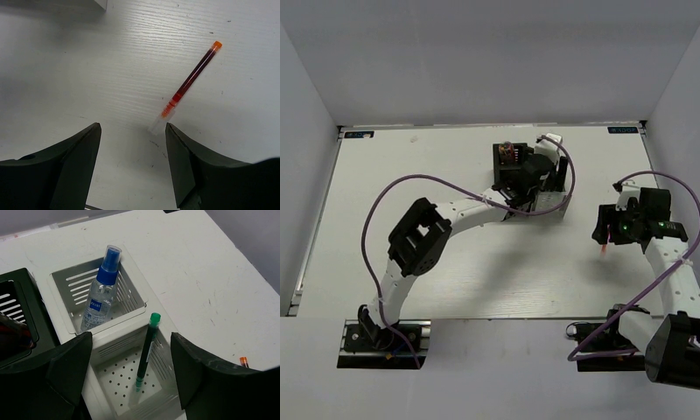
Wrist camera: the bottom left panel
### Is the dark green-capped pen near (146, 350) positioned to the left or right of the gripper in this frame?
right

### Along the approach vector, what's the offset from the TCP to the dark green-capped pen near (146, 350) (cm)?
0.8 centimeters

